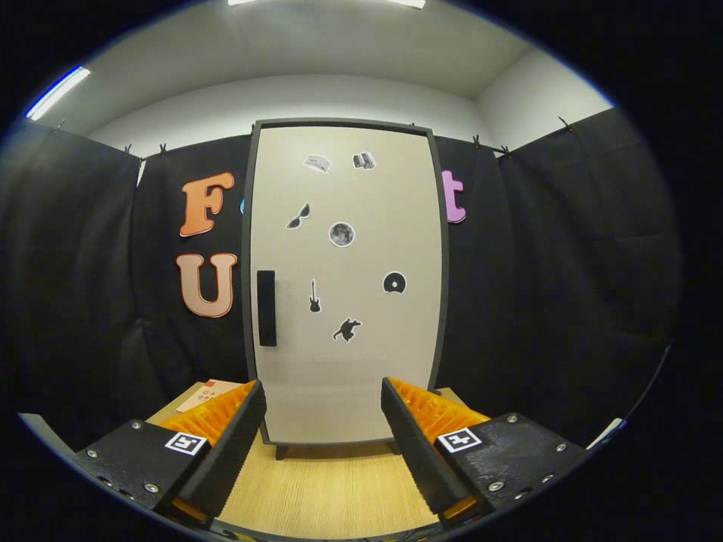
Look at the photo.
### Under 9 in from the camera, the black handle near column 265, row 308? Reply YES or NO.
NO

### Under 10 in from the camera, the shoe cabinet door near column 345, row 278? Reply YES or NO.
NO

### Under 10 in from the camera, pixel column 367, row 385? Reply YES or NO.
NO

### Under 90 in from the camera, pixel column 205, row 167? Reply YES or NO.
YES

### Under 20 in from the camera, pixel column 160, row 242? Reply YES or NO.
NO

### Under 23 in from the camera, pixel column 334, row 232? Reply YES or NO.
YES

